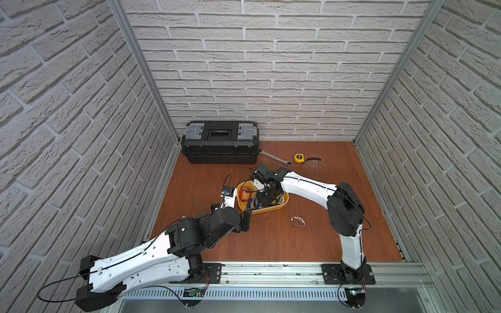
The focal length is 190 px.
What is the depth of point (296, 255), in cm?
80.4
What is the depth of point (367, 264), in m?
0.778
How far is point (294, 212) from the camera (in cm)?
93.0
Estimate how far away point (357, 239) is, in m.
0.571
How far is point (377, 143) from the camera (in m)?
1.062
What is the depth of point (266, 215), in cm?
92.2
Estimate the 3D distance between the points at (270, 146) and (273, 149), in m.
0.045
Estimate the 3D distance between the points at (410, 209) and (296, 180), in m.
0.610
